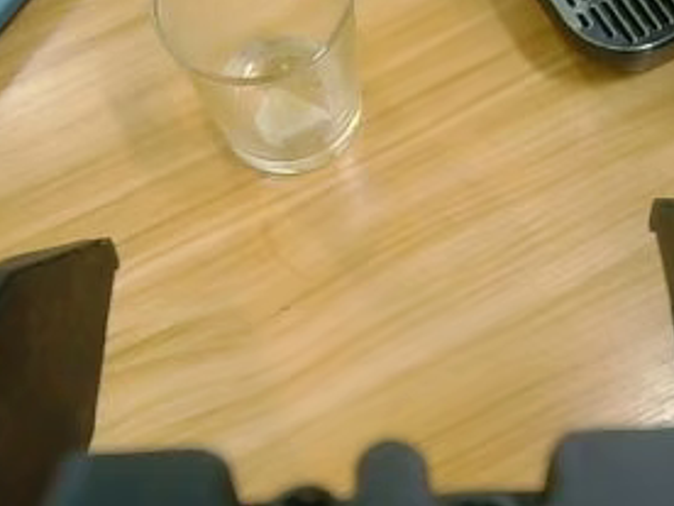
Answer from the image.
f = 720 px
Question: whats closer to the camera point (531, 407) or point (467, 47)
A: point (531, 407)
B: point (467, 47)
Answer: A

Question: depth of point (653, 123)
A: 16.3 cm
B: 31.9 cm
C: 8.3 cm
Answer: B

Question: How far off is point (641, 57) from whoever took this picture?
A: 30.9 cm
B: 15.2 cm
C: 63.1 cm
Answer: A

